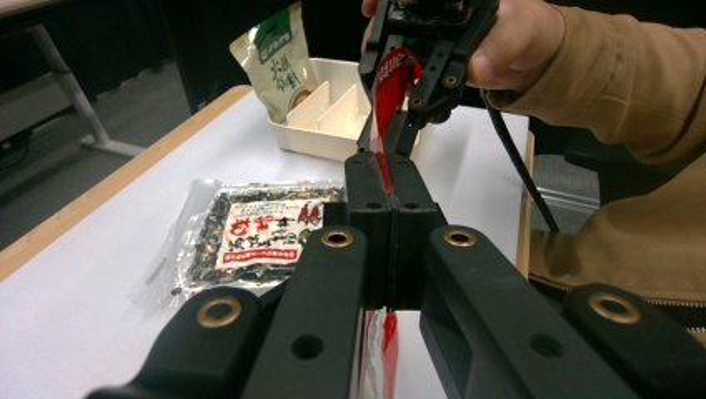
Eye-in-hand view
Which of the packet at (392, 82) and the spot at (207, 213) is at the front, depth-wise?
the packet at (392, 82)

Looking at this photo, what's the depth of the spot at (378, 273)? (Unit: m)
~0.089 metres

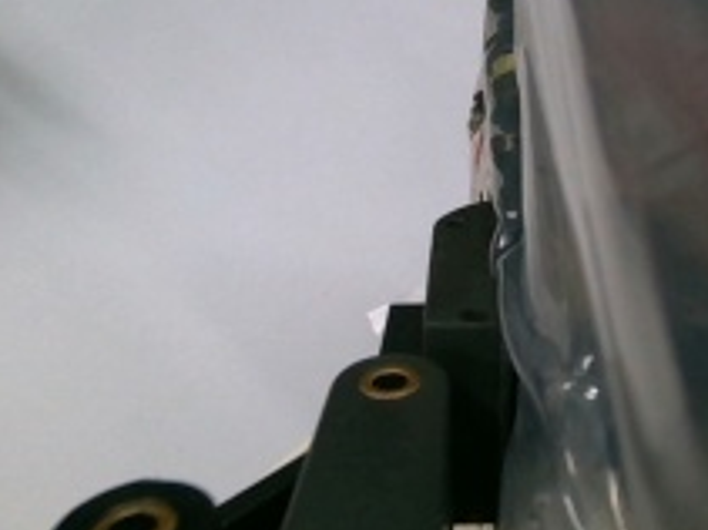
Which of the spot at (189, 216) and the spot at (226, 434) is at the front, depth-wise?
the spot at (226, 434)

Looking at this photo, what's the depth of the spot at (367, 206)? (Unit: m)
~0.415 metres

